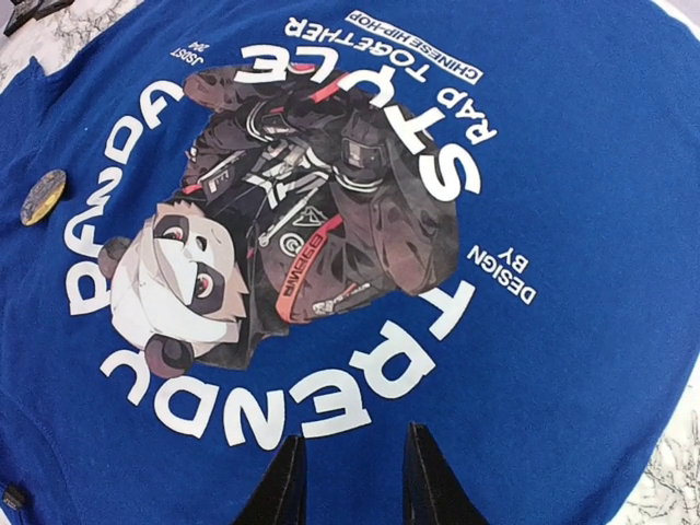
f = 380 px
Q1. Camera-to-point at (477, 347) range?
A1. The scene depth at the point at (477, 347) is 150 mm.

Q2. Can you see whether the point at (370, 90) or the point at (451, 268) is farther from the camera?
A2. Between the point at (370, 90) and the point at (451, 268), the one lying at greater depth is the point at (370, 90).

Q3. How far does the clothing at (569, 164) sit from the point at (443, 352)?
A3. Measured point to point, the point at (443, 352) and the clothing at (569, 164) are 116 mm apart.

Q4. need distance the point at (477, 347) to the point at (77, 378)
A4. Going straight from the point at (477, 347) to the point at (77, 378) covers 201 mm.

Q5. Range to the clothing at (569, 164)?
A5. The clothing at (569, 164) lies at roughly 165 mm from the camera.

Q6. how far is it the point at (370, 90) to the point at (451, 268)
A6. The vector from the point at (370, 90) to the point at (451, 268) has a length of 104 mm.

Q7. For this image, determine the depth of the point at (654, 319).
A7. As far as I can tell, the point at (654, 319) is 141 mm from the camera.

